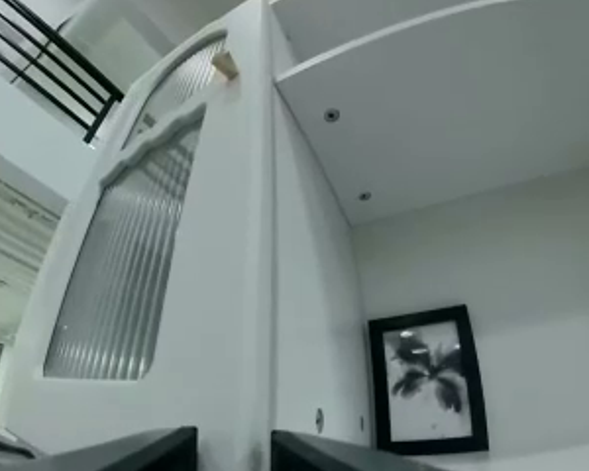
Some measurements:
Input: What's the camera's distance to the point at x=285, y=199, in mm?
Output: 197 mm
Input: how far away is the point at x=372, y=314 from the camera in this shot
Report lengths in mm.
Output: 351 mm
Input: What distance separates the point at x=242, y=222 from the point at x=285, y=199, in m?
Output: 0.049 m
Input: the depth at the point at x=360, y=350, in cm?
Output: 29.1 cm
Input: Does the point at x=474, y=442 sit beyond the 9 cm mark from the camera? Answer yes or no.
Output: yes
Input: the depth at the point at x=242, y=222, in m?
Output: 0.156 m
